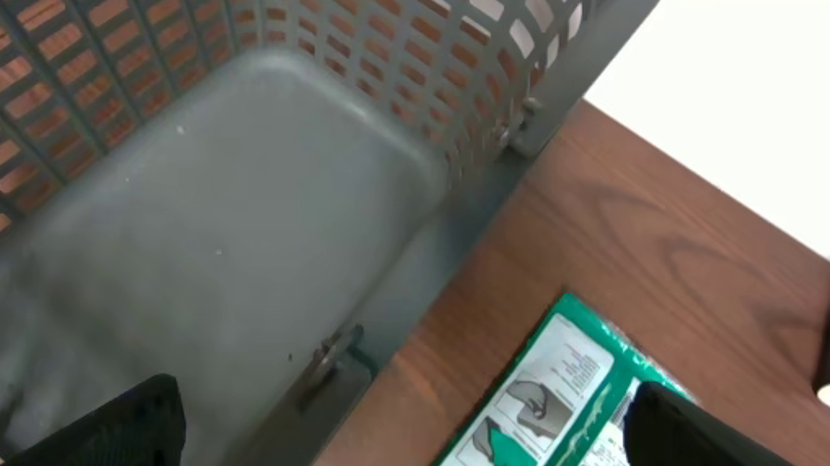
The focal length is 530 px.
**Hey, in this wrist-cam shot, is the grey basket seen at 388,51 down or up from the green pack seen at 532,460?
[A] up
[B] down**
A

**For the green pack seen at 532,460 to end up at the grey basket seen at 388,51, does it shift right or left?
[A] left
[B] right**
A

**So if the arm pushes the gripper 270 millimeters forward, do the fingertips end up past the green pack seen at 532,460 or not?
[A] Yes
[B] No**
A

